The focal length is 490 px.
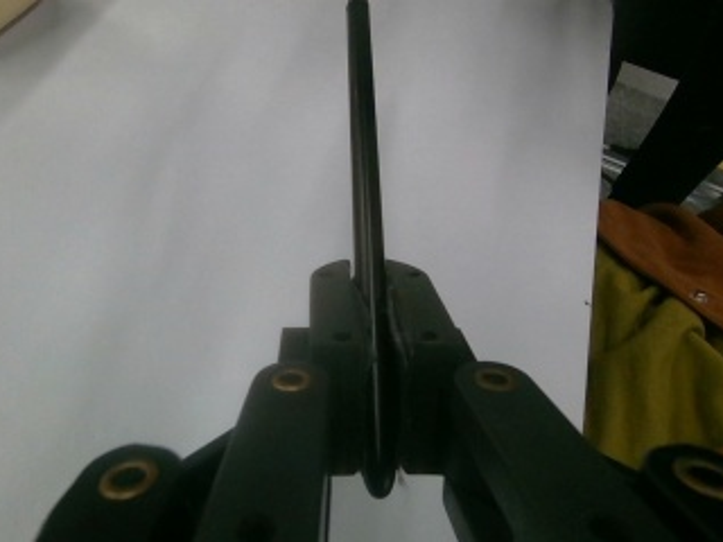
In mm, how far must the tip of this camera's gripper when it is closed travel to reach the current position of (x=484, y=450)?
57

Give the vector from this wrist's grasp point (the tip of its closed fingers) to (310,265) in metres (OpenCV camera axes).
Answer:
(-0.021, -0.009, 0.081)

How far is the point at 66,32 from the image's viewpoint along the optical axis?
0.22m

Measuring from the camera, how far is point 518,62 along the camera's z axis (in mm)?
300

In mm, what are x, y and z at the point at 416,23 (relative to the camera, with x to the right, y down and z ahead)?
(32, -147, 293)

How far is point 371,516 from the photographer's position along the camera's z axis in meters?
0.16

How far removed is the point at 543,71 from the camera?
30.1cm

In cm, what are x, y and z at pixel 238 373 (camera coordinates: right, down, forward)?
(-4.3, 3.5, 16.5)

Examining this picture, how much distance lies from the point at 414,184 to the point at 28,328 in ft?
0.55

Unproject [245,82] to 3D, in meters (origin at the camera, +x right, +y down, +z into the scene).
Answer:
(-0.057, -0.092, 0.233)

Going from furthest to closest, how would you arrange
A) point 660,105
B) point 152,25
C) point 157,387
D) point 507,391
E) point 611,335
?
point 660,105 → point 611,335 → point 152,25 → point 157,387 → point 507,391

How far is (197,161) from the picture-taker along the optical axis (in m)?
0.20

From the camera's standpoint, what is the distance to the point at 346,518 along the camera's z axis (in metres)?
0.15

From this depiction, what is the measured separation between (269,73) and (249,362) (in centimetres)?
15.0

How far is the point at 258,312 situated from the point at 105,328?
0.05 meters

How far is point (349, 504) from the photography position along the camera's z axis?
0.508 ft

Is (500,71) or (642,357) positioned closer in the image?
(642,357)

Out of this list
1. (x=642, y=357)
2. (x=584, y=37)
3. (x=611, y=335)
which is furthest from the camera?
(x=584, y=37)

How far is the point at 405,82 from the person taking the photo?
264 millimetres

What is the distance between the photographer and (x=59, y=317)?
6.19 inches

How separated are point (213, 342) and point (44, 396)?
55mm

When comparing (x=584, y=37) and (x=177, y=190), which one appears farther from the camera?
(x=584, y=37)

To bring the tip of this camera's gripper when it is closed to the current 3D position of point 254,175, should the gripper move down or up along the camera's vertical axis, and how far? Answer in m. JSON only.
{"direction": "up", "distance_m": 0.048}

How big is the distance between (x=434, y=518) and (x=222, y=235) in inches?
4.96

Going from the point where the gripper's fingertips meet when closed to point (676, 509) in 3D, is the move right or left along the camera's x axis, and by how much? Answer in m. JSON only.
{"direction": "right", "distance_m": 0.033}

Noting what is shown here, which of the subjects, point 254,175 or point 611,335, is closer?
point 254,175

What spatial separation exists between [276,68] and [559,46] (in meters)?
0.19
